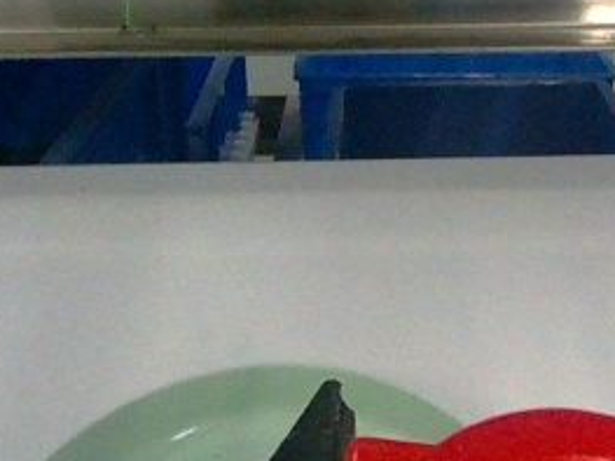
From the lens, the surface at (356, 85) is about 44.6in away.
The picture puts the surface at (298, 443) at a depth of 3.5in.
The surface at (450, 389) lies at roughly 14.3in from the camera.
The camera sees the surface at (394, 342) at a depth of 15.2in.
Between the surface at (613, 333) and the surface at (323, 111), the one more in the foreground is the surface at (613, 333).
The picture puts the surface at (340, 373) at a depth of 13.8in.
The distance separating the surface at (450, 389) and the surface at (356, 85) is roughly 31.7in.
